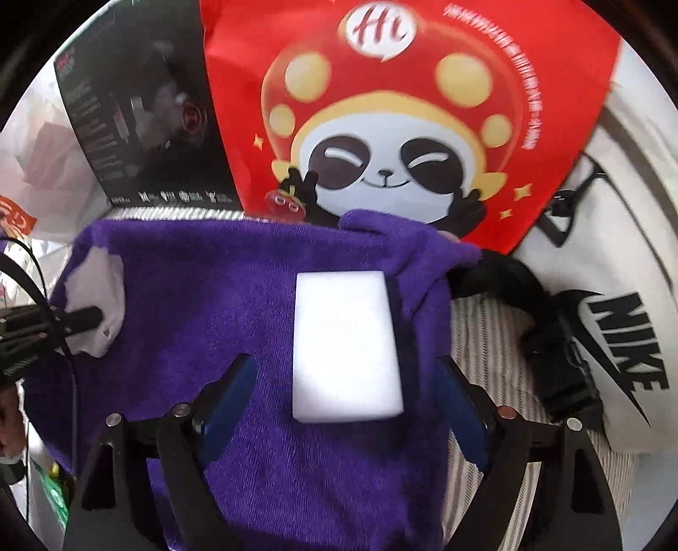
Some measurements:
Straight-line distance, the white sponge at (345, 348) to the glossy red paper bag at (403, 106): 0.125 meters.
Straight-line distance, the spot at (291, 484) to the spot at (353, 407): 0.064 meters.
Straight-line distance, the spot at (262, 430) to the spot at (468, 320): 0.156 meters.
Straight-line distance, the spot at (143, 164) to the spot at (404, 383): 0.278 meters.
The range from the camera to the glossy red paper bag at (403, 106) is 0.106 meters.
